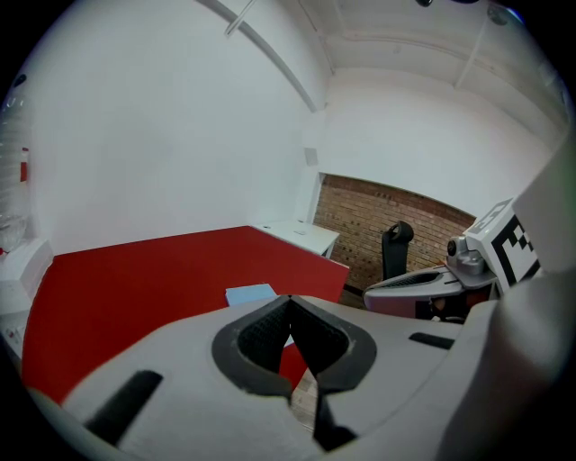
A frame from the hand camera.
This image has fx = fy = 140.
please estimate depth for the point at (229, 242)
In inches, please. 27.7 in
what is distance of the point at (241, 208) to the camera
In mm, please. 970 mm
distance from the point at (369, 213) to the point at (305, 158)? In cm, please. 104.6 cm
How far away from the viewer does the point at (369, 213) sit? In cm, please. 152.6 cm
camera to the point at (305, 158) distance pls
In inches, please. 60.6 in
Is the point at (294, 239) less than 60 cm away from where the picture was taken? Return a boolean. false
